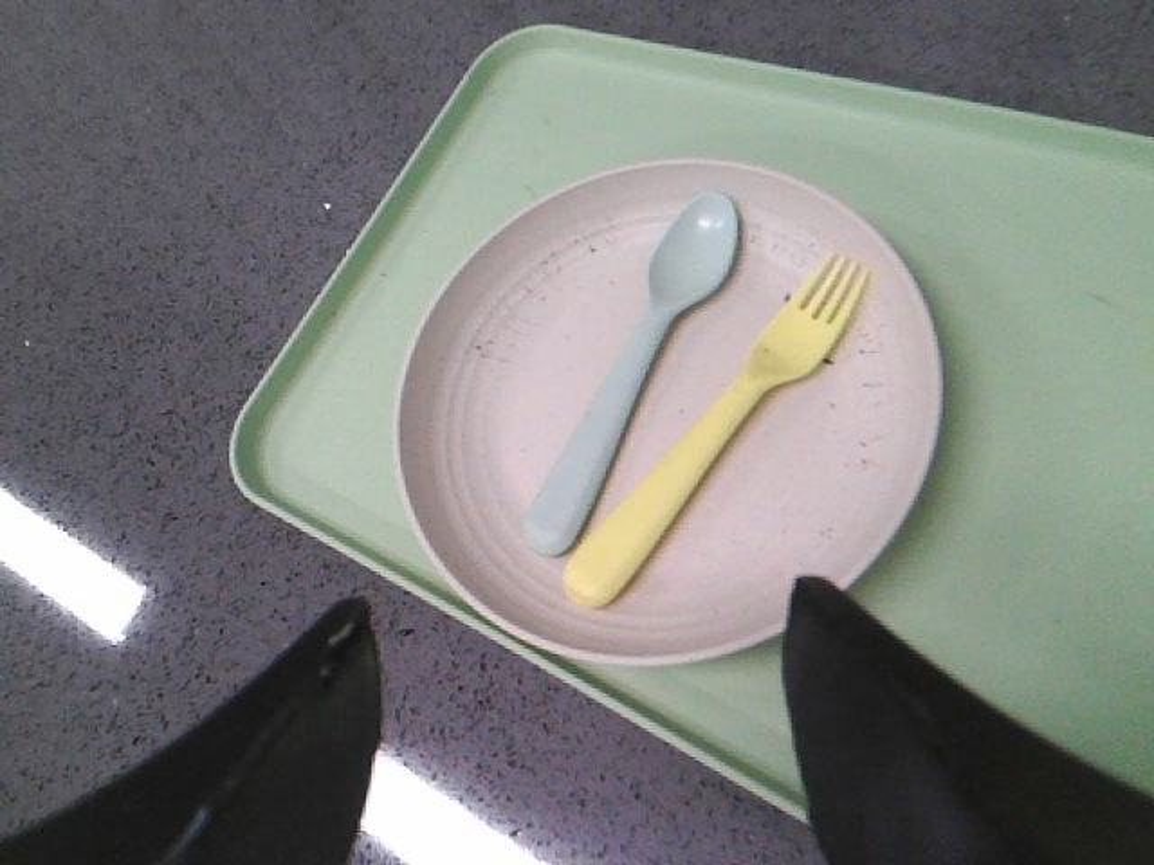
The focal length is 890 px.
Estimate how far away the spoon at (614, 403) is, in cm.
35.0
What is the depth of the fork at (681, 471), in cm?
33.3
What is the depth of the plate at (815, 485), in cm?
31.9
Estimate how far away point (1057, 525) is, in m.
0.288
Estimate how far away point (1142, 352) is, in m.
0.302
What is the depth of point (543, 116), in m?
0.422
